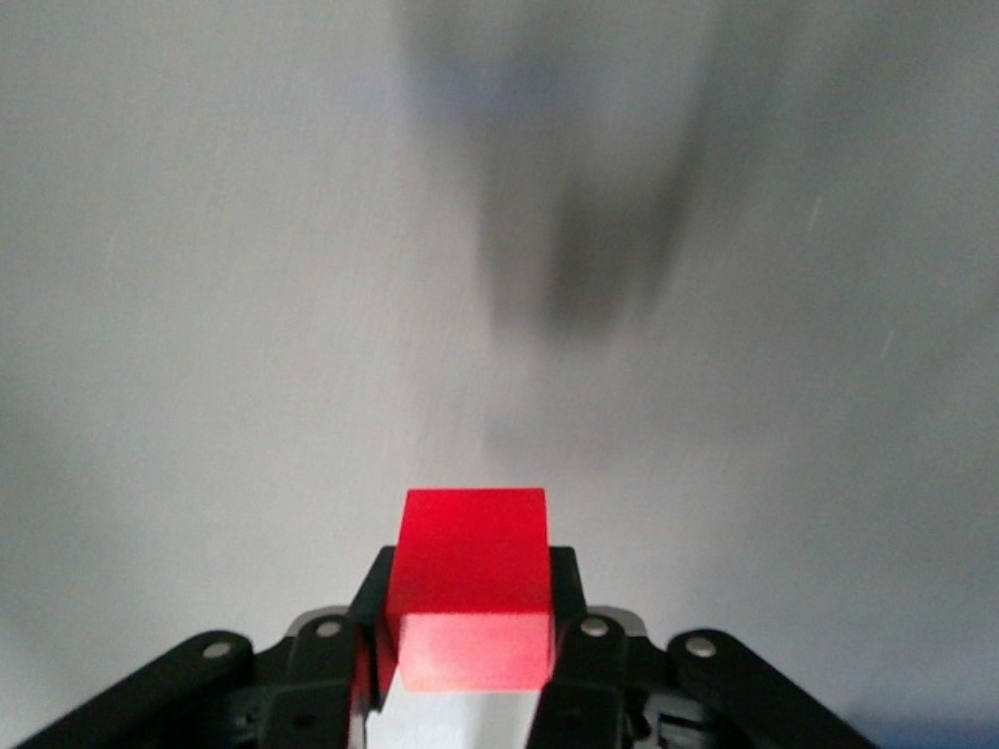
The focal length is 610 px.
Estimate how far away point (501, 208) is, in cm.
16.8
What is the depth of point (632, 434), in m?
0.219
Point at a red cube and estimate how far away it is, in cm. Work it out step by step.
Location: (470, 585)
Edge pixels: (469, 490), (469, 690)
Size in pixels = 690 - 490 = 200 px
Actual size ≈ 4.5 cm
Distance = focal length × actual size / size in pixels = 610 × 4.5 / 200 = 13.7 cm
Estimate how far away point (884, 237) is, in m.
0.168
